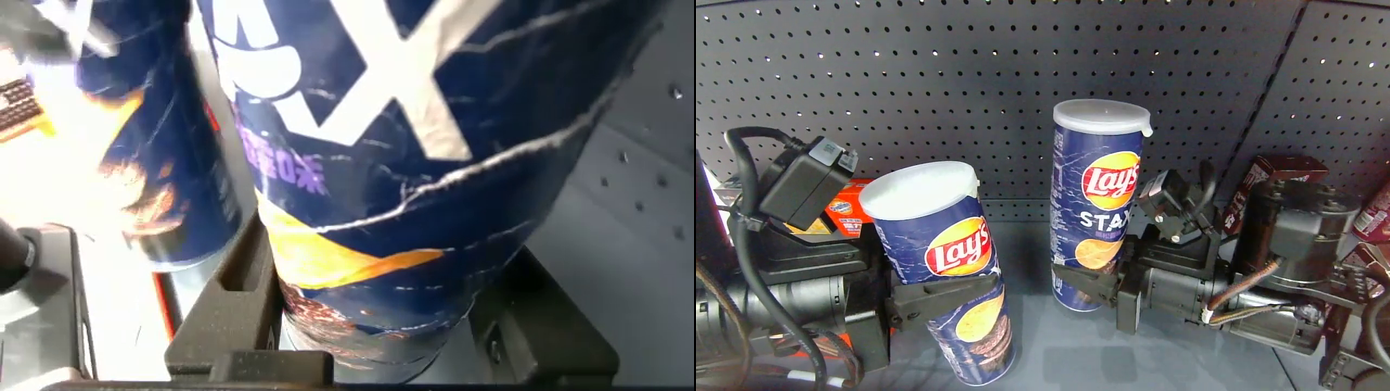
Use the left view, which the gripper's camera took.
> In this picture, how far from the camera is point (672, 374), in millimeters? Digits only.
191
> In this picture, how far from the camera is point (631, 217), in millimeters? Digits only.
238
> In this picture, how far from the camera is point (681, 178), in millimeters? Digits only.
201
> In this picture, how far from the camera is point (52, 291), in millimeters? Digits only.
397
> In this picture, how far from the camera is point (678, 170), in millimeters? Digits only.
201
> In this picture, how far from the camera is point (622, 269), in millimeters? Digits only.
228
> How far does the camera sit from point (637, 153), in millimeters? Digits only.
217
> Can you measure point (622, 269) to point (637, 153), in millimeters? Digits only.
75
